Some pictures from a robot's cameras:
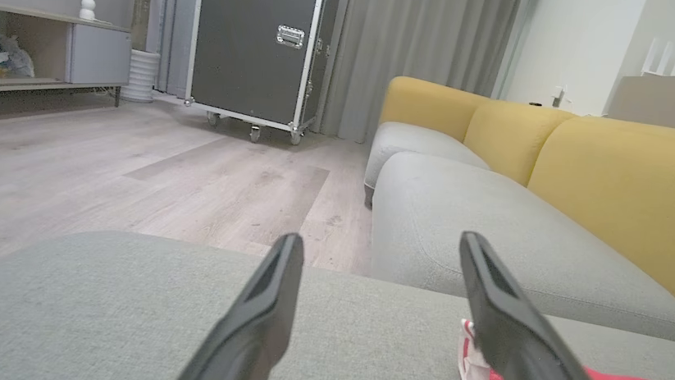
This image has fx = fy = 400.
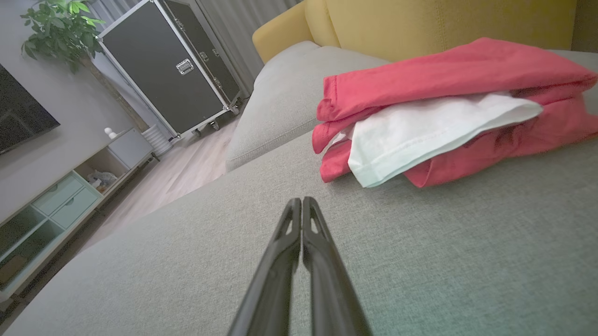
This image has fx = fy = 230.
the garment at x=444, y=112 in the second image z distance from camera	0.17 m
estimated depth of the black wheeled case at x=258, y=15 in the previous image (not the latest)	2.47 m
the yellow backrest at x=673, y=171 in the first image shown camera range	0.86 m
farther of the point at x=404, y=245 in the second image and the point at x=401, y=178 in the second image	the point at x=401, y=178 in the second image
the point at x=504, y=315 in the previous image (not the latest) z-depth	0.07 m
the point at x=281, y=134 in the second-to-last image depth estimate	3.00 m
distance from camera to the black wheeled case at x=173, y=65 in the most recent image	2.24 m
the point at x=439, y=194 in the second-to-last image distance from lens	0.98 m
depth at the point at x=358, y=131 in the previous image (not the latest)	3.70 m
